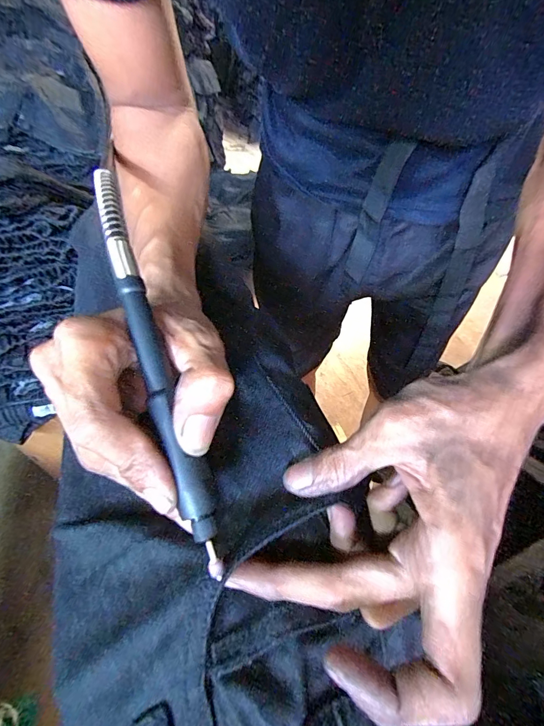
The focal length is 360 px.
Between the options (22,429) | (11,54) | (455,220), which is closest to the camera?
(455,220)

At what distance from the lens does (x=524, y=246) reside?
222 mm

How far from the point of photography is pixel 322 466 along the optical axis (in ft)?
0.60

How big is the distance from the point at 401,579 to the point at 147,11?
378mm

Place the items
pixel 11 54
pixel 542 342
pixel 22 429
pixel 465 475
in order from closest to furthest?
1. pixel 465 475
2. pixel 542 342
3. pixel 22 429
4. pixel 11 54

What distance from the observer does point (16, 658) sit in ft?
2.80

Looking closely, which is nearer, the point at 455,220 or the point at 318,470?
the point at 318,470

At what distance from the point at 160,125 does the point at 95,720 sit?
1.289 ft

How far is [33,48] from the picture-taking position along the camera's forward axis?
1200 millimetres

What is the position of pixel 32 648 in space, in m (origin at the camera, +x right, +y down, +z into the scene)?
(-0.567, 0.676, 0.877)

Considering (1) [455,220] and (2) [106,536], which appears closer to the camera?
(2) [106,536]

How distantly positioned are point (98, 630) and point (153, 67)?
1.219 ft

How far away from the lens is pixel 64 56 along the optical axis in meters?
1.23

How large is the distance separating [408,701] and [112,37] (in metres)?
0.40

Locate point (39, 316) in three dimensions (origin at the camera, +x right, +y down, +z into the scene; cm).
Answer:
(-39.8, -8.0, 63.3)

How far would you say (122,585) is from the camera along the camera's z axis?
17.7cm

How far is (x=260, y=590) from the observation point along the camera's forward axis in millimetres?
157

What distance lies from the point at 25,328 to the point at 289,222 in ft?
1.59

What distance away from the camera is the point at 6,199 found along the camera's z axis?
0.53m

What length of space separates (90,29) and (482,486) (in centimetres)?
36.7

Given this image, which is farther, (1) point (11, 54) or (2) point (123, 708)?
(1) point (11, 54)

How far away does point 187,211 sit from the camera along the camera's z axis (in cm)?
29.7

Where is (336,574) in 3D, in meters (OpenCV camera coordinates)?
(0.028, 0.090, 0.154)
